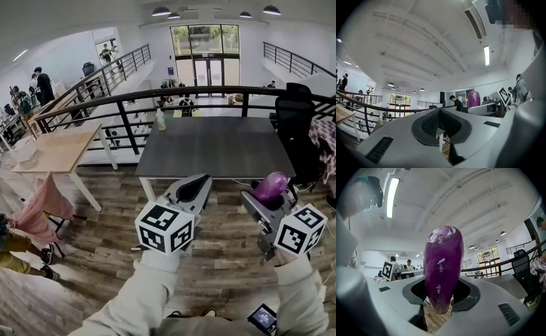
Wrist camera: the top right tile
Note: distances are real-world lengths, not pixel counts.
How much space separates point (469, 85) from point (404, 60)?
14.403 feet

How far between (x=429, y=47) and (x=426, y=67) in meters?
1.681

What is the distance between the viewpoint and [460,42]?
144.8 centimetres

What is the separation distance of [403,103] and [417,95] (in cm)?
242.3

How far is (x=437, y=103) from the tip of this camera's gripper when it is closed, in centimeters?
487.2

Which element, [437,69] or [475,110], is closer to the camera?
[475,110]

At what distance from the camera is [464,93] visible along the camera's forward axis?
4.277 metres

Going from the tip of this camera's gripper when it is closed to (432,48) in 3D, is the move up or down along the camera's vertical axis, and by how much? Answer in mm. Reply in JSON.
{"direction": "up", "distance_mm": 1572}

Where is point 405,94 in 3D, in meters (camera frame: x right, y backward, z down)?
(-4.681, -5.942, 1.620)

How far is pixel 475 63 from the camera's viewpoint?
2.381 m

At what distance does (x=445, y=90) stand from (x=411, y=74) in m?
3.347

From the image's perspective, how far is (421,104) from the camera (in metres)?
6.084

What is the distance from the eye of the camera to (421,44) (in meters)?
1.676

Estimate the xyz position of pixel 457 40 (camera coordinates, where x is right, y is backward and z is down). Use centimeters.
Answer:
(64.5, -140.5, -153.8)

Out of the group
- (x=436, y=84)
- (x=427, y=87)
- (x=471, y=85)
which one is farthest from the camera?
(x=427, y=87)

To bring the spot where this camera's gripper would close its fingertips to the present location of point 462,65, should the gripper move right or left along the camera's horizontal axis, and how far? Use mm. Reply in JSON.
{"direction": "right", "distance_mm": 1295}

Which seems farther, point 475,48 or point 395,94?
point 395,94

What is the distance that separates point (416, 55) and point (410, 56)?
0.575 m

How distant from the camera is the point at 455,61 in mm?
2321

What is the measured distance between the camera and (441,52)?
6.772 feet

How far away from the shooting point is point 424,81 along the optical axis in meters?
5.215

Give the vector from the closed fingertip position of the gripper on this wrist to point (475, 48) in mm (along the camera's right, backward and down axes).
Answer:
(1474, -1412, -1479)

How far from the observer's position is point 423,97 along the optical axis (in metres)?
6.238

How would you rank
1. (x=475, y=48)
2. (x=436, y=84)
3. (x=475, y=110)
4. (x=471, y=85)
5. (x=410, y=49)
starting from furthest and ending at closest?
(x=436, y=84)
(x=471, y=85)
(x=410, y=49)
(x=475, y=48)
(x=475, y=110)

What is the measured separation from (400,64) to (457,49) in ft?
12.217

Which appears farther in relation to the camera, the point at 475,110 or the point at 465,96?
the point at 465,96

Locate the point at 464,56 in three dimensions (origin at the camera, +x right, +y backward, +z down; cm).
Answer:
(121.8, -208.2, -129.4)
